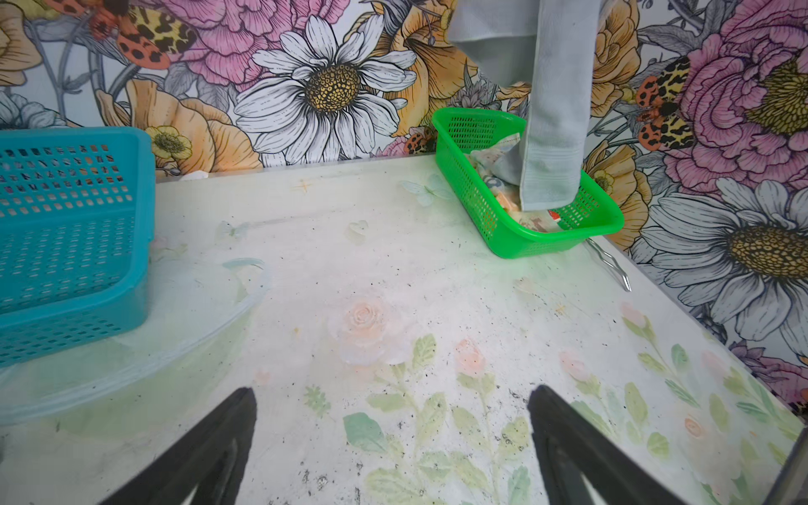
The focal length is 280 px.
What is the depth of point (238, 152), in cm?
52.6
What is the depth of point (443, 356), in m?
0.38
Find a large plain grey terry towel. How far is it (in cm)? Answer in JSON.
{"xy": [528, 41], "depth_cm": 38.7}
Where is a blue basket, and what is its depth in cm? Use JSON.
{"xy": [77, 176], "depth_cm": 37.2}
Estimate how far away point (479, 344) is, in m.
0.40
